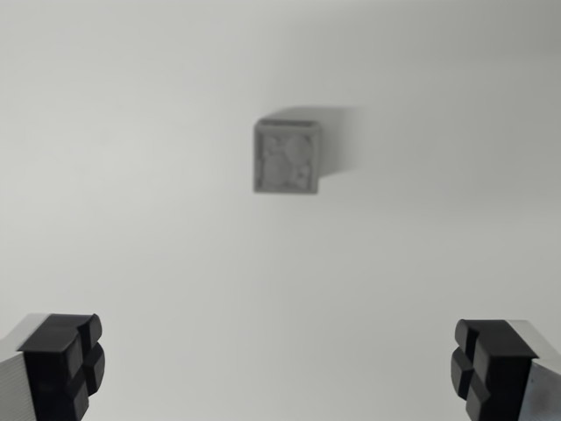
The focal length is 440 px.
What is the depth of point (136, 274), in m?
0.440
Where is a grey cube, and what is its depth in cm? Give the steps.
Location: (287, 144)
Edges: (255, 155), (319, 157)
Apparent size = sqrt((319 - 255)^2 + (157 - 155)^2) = 64 px
True size ≈ 5.1 cm
Distance = focal length * true size / apparent size = 440 * 5.1 / 64 = 35.1 cm
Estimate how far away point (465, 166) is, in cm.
40.7
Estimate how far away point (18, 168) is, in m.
0.412
